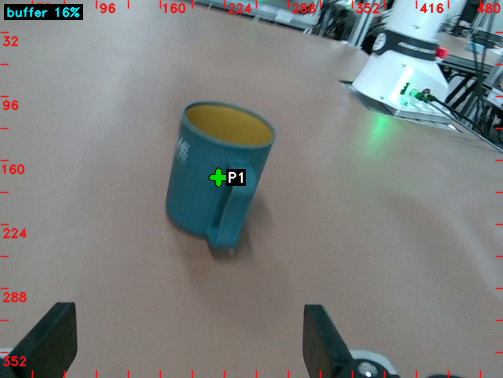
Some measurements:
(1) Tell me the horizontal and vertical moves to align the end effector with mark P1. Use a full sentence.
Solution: The gripper is lined up with mark P1 once it moves 1.2 centimeters to the right and 4.1 centimeters up.
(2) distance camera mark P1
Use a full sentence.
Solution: In this image, the depth of mark P1 is roughly 29.9 centimeters.
